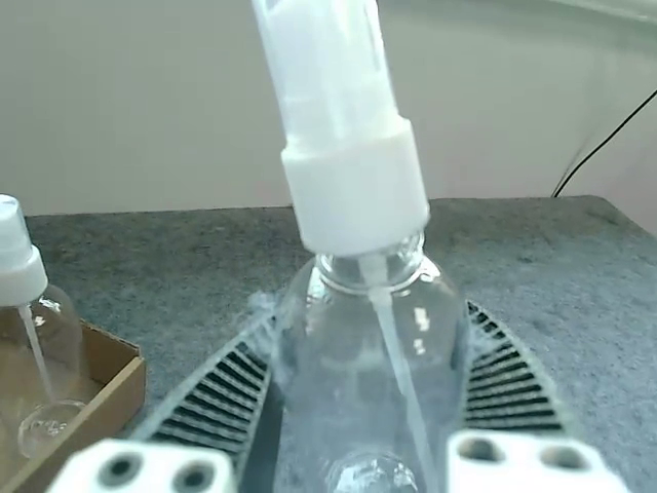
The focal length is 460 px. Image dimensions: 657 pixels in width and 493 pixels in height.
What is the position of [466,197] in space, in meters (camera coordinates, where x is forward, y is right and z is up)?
(0.626, 0.187, 0.064)

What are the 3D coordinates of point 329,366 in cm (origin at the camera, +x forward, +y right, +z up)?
(10.1, 0.0, -2.6)

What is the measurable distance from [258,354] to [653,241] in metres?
0.67

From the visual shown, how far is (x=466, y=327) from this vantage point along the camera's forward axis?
0.11 meters

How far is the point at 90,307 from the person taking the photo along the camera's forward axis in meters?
0.34

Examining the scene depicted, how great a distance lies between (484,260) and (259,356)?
0.43 meters

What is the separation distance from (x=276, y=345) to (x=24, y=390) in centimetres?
17.0

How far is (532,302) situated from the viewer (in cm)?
44.6

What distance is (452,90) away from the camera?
521 millimetres

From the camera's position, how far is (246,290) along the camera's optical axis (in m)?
0.39

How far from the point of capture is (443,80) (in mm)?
510

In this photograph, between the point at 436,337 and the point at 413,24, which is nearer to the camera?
the point at 436,337

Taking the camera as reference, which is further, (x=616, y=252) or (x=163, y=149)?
(x=616, y=252)

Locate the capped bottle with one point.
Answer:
(359,338)

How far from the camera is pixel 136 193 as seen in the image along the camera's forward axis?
0.44m

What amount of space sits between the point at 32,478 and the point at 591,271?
531mm

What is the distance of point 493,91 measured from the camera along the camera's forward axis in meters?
0.55

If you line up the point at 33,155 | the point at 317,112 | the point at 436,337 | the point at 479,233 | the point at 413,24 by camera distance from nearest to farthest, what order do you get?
the point at 317,112 → the point at 436,337 → the point at 33,155 → the point at 413,24 → the point at 479,233
